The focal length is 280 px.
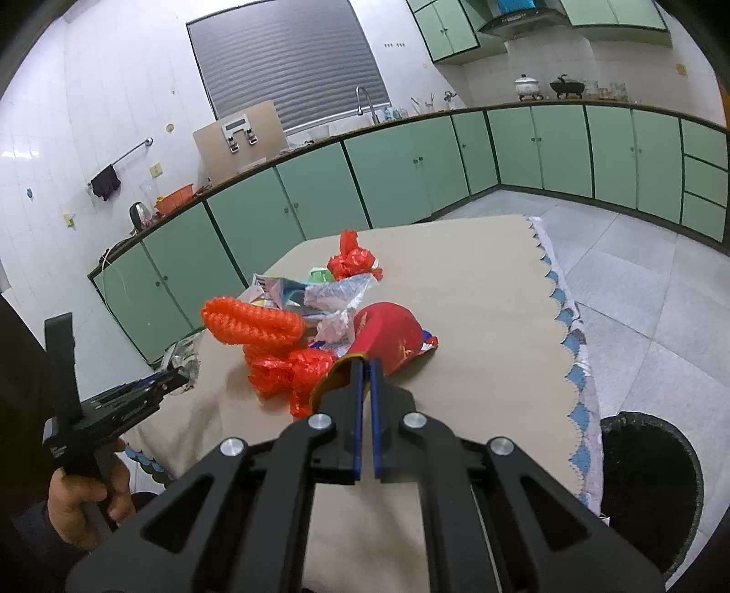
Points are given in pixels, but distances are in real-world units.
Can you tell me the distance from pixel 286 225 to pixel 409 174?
867 mm

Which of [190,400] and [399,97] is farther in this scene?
[399,97]

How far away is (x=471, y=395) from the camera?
202 millimetres

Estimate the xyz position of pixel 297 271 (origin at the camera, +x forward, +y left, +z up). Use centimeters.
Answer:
(53.1, 13.5, 5.1)

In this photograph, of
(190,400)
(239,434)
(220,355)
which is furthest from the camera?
(220,355)

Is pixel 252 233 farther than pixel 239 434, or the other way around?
pixel 252 233

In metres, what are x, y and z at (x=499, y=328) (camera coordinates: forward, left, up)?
(0.250, -0.129, -0.029)

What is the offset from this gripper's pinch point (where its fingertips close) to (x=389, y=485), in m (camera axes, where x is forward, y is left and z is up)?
(0.033, -0.015, -0.094)

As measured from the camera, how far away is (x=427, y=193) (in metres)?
1.824

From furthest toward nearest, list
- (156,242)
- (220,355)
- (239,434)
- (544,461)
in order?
(156,242) → (220,355) → (239,434) → (544,461)

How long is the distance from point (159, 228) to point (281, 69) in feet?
4.738

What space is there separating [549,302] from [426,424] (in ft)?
0.807

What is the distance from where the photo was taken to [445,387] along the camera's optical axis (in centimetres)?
21.9

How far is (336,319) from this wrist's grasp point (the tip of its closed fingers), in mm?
146

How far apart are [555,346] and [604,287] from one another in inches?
40.84

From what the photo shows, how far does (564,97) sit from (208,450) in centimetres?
252.5

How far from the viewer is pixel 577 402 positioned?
6.08 inches

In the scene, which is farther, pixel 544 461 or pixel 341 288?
pixel 341 288

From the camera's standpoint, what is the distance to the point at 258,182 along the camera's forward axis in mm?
1343

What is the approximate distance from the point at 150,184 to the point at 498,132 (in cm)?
266.2

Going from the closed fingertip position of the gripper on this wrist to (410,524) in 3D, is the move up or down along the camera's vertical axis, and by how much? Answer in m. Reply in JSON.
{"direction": "down", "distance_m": 0.108}

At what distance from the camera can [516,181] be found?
1.948 meters

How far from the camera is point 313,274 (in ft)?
1.514

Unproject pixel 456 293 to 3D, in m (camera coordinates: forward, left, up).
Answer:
(0.318, -0.105, 0.005)

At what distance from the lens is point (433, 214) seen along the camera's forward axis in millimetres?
1942

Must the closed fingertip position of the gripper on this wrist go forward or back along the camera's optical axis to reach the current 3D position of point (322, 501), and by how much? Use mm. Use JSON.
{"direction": "forward", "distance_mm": 33}

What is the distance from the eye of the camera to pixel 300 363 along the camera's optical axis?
24.4cm
